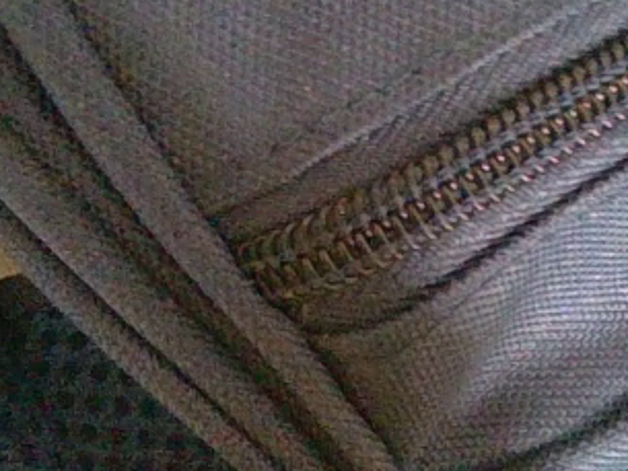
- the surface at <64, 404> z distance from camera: 96 mm.
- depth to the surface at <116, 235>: 81 mm.
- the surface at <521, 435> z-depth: 82 mm.
